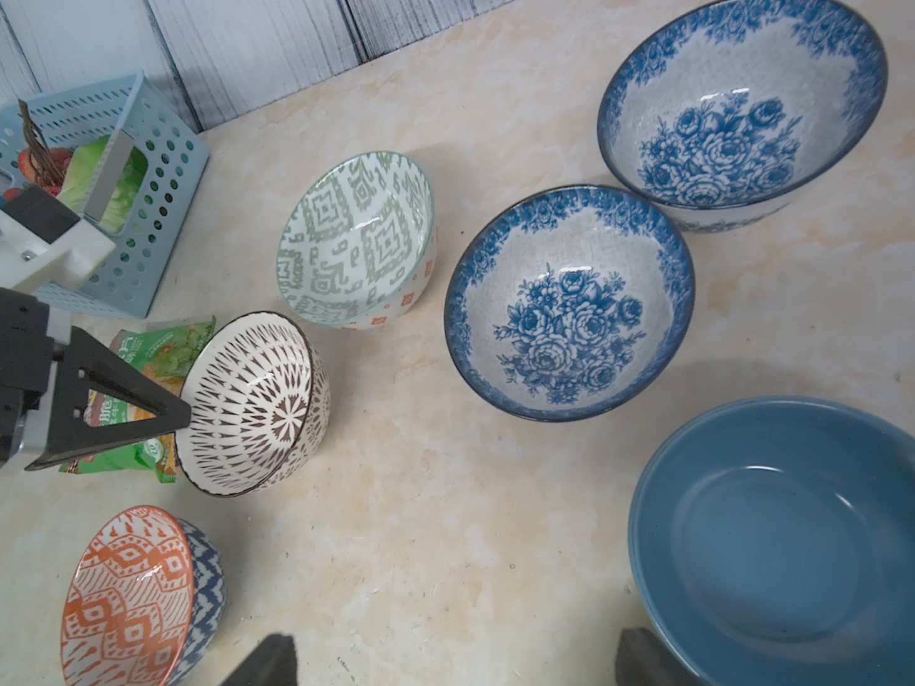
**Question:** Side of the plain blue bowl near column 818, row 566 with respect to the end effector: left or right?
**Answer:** right

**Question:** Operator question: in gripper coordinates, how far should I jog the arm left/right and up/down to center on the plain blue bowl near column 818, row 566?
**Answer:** 15.7 cm right, 5.6 cm down

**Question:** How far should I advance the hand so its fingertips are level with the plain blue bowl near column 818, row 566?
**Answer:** 7.0 cm

